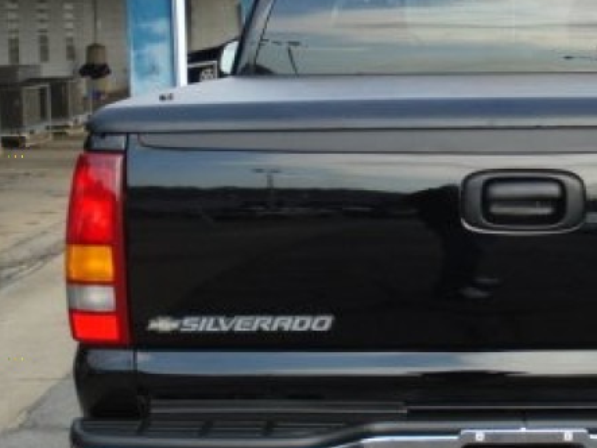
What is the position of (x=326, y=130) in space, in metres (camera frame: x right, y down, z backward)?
(0.07, -0.21, -2.95)

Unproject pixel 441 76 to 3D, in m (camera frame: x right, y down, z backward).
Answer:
(0.45, -0.47, -4.06)

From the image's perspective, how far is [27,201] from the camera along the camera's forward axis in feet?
40.5

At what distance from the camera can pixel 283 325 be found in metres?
3.00

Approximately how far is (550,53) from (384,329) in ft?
5.51

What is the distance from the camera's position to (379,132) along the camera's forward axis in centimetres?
295

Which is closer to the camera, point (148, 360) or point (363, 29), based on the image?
point (148, 360)

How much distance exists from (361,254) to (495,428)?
1.63 ft

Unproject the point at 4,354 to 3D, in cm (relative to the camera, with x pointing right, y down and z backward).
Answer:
(-155, 69, -704)

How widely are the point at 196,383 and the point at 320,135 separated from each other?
642 millimetres

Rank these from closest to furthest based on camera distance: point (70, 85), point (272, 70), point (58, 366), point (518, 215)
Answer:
point (518, 215) → point (272, 70) → point (58, 366) → point (70, 85)

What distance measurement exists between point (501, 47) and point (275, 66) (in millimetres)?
773

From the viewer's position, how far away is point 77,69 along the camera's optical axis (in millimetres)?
24762

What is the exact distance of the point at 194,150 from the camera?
2990mm

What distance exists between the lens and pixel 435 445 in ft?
9.51

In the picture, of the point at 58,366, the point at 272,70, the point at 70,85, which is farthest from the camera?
the point at 70,85

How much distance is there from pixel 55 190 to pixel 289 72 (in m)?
9.16

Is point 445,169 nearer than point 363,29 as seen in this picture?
Yes

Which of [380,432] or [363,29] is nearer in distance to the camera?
[380,432]

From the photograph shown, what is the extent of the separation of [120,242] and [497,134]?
901 mm

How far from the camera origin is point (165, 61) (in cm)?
1545

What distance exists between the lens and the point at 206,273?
9.85ft

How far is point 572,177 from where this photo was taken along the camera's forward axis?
114 inches
